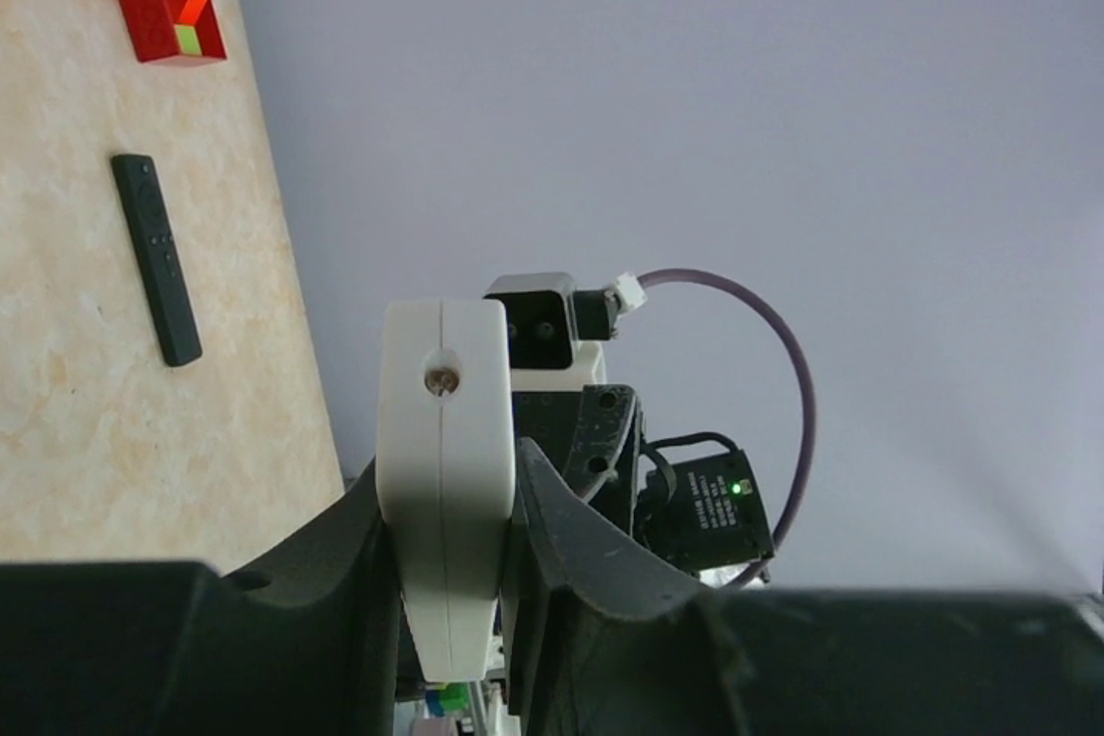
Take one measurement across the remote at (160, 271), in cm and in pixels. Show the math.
Physical size ≈ 14.9 cm
Endpoints: (130, 154), (185, 363)
Size in the image = √((185 - 130)² + (363 - 154)²) = 216 px
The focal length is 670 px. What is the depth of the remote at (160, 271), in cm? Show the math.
Depth = focal length · physical size / size in the image = 670 · 14.9 / 216 = 46.2 cm
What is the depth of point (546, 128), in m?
0.776
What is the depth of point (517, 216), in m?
0.802
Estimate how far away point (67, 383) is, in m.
0.379
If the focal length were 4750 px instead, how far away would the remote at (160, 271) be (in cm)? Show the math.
Depth = focal length · physical size / size in the image = 4750 · 14.9 / 216 = 327.7 cm
